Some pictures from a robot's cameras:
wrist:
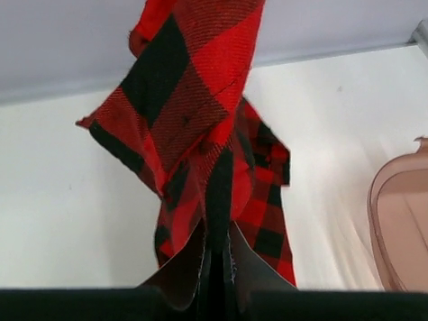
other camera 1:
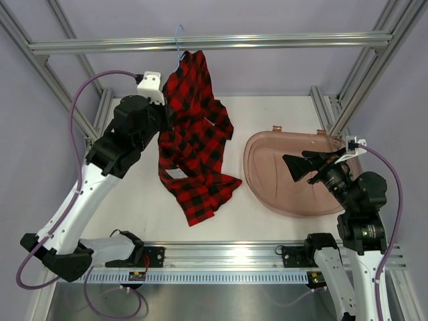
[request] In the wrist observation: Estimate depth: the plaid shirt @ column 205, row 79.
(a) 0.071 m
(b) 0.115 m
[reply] b
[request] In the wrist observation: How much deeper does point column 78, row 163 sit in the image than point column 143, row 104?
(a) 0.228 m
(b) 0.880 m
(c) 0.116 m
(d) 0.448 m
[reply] d
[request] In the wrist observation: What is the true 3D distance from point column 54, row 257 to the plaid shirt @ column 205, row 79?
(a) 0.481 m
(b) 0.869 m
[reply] a
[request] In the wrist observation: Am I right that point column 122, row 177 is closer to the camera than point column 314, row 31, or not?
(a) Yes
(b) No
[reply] a
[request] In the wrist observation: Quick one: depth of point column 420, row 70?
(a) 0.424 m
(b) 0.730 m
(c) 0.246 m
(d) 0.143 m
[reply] b
